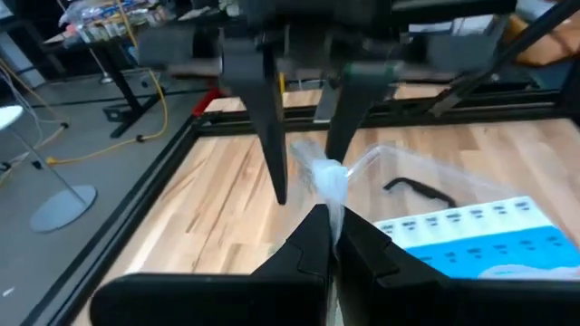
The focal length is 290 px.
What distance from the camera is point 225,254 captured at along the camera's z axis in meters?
0.430

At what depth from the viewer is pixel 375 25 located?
0.487ft

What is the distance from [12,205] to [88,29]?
52.55 inches

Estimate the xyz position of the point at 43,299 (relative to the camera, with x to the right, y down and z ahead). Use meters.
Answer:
(-1.190, 0.639, 1.389)

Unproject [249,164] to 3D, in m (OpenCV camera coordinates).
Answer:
(-0.085, -0.003, 0.579)

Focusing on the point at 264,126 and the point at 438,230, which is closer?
the point at 264,126

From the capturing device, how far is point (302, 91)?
0.768m

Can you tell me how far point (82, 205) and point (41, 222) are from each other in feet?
0.797

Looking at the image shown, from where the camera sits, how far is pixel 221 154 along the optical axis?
622mm

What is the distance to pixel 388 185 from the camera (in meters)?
0.461

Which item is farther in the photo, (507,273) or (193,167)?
(193,167)

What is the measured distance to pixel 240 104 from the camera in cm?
77.4

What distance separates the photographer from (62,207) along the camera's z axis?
6.153 feet

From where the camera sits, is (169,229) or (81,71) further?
(81,71)

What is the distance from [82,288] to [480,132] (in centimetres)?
68.1

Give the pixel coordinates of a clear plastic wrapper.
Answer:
(328, 177)

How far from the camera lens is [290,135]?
0.626 meters

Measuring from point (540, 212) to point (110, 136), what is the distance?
2.913 m
